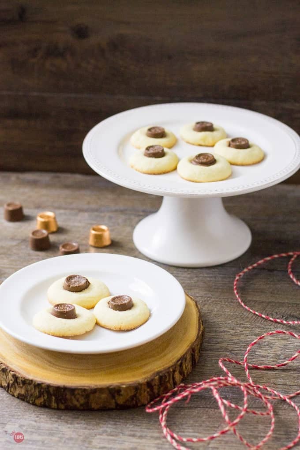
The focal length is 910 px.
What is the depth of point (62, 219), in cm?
99.2
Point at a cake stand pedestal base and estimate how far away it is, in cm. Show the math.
Pixel: (191, 233)
Endpoints: (134, 232), (250, 234)
Apparent span = √((250 - 134)² + (234 - 232)²) = 116 px
Actual span ≈ 11.5 cm
Distance from the camera = focal length · actual span / apparent span = 910 · 11.5 / 116 = 90.2 cm
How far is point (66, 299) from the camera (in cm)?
75.8
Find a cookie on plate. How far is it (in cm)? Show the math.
Pixel: (64, 320)
Endpoints: (32, 320), (95, 320)
Apparent span = 95 - 32 = 63 px
Actual span ≈ 5.0 cm
Distance from the camera = focal length · actual span / apparent span = 910 · 5.0 / 63 = 72.2 cm
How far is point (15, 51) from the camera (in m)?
1.058
